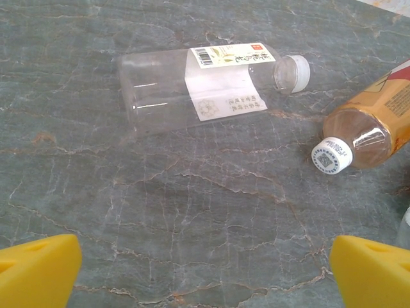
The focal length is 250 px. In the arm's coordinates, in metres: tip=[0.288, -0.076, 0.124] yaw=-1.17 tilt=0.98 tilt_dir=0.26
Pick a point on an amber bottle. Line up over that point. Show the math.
Amber bottle: at (371, 125)
Spot straight below the gripper: (177, 272)
Gap right in the picture: about 0.157 m
Gap up in the picture: about 0.112 m
Picture right, in the arm's axes = (cos(yaw), sin(yaw)) = (cos(-1.17), sin(-1.17)) = (0.390, -0.921)
Picture up, in the arm's axes = (-sin(yaw), cos(yaw)) = (0.921, 0.390)
Move = gap right * picture right + gap up * picture up = 0.157 * (0.390, -0.921) + 0.112 * (0.921, 0.390) = (0.164, -0.101) m
New position = tip + move = (0.288, -0.076) + (0.164, -0.101) = (0.452, -0.177) m
Length of the move = sqrt(0.164^2 + (-0.101)^2) = 0.193 m
Lined up before moving (within 0.02 m)? 0.193 >= 0.02, so no
